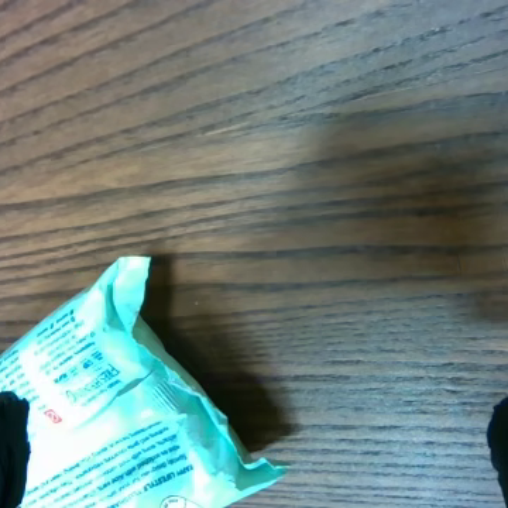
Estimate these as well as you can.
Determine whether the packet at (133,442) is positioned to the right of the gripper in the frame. no
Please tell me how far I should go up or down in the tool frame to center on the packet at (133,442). down 3.2 centimetres
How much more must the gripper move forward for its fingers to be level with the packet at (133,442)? 2.3 centimetres
